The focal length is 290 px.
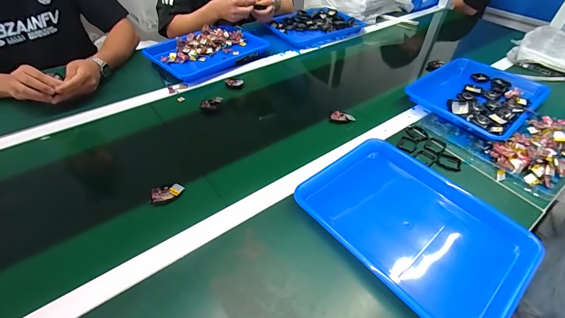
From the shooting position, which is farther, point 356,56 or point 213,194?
point 356,56

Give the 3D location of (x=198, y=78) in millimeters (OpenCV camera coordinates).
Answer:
(-232, -222, 799)

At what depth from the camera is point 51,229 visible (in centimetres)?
85.2

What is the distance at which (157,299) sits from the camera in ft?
1.305

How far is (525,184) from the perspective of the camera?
563mm

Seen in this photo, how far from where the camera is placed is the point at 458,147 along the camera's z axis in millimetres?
636

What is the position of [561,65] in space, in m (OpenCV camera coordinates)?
(0.815, -0.273, 0.849)

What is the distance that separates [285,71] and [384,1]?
1.820ft

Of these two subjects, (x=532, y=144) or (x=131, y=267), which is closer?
(x=131, y=267)

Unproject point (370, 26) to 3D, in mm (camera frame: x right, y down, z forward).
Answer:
(335, -503, 1102)

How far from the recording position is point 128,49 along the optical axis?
87.4cm

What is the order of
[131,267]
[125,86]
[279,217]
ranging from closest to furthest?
1. [131,267]
2. [279,217]
3. [125,86]

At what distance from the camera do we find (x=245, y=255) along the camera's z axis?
1.470 ft

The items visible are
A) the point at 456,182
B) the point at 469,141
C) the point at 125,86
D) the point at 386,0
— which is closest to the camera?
the point at 456,182

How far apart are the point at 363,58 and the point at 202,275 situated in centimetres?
211.7

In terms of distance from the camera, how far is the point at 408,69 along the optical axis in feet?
5.438

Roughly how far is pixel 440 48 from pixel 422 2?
0.843 meters

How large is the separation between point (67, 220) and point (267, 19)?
35.77 inches

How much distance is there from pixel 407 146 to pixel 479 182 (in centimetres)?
15.1

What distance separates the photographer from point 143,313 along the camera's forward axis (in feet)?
1.257

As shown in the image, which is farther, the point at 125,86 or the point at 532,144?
the point at 125,86

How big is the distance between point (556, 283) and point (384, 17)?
1001mm

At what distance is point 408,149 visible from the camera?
2.036 feet
